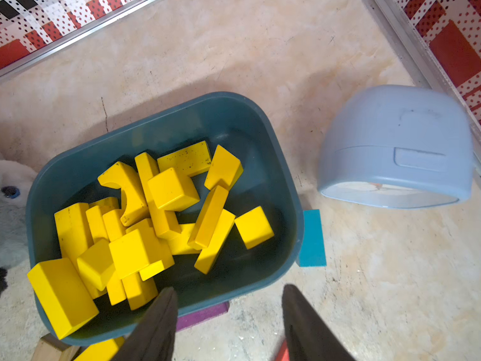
closer to fingertips, the dark teal bin at pixel (x=230, y=124) vs the pale blue container at pixel (x=395, y=144): The pale blue container.
the teal block at pixel (x=311, y=237) depth (from camera): 20.8 centimeters.
the teal block at pixel (x=311, y=237) lateral position vs fingertips: Right by 8.0 centimeters.
